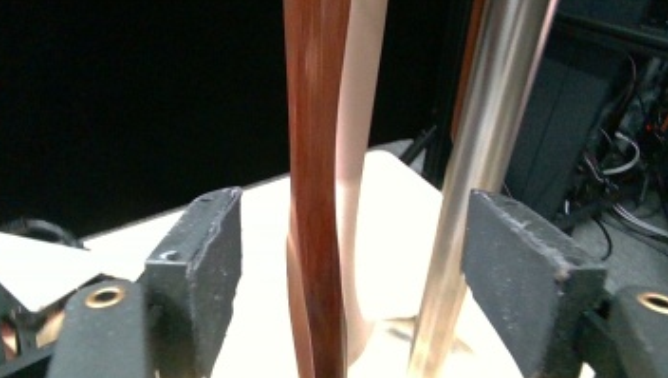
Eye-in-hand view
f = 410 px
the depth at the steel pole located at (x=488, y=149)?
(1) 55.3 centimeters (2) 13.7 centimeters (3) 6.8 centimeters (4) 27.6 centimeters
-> (2) 13.7 centimeters
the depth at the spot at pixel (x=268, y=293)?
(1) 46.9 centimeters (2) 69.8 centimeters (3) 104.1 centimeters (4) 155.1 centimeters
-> (1) 46.9 centimeters
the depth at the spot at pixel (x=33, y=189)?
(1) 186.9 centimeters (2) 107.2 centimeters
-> (2) 107.2 centimeters
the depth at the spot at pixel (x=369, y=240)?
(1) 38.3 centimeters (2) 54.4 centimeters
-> (2) 54.4 centimeters
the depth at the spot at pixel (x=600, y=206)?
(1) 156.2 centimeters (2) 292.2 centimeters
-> (1) 156.2 centimeters
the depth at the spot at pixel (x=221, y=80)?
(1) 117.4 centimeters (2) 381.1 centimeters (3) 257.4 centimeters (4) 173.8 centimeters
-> (1) 117.4 centimeters
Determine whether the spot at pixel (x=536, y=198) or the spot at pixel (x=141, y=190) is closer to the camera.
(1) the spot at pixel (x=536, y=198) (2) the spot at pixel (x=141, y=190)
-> (2) the spot at pixel (x=141, y=190)
